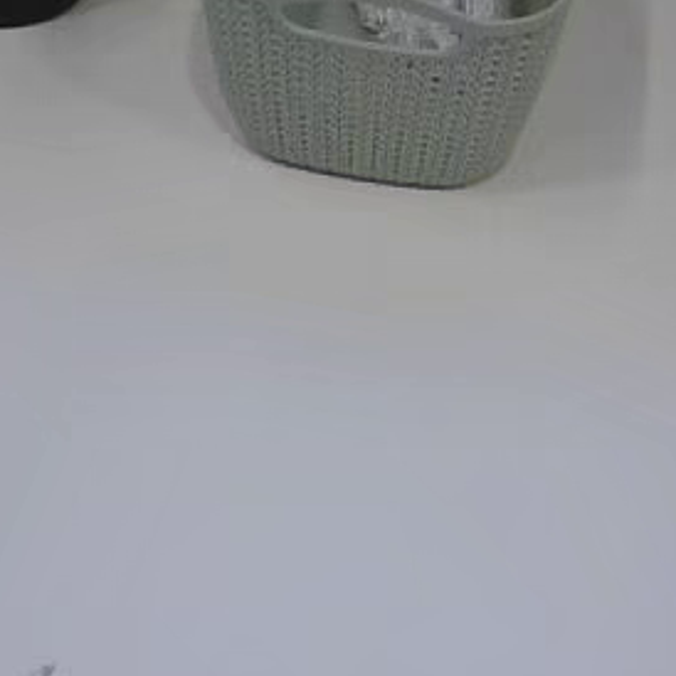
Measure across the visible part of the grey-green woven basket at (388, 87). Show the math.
True size ≈ 13.7 cm
Opposite edges: (215, 82), (544, 82)
Apparent size = 544 − 215 = 329 px
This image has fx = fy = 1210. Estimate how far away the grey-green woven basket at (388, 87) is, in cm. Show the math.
Distance from the camera = focal length × true size / apparent size = 1210 × 13.7 / 329 = 50.4 cm
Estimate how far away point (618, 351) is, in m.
0.487
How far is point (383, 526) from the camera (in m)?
0.429
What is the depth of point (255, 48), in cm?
47.6
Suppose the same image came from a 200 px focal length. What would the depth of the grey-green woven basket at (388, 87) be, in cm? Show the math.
Distance from the camera = focal length × true size / apparent size = 200 × 13.7 / 329 = 8.3 cm
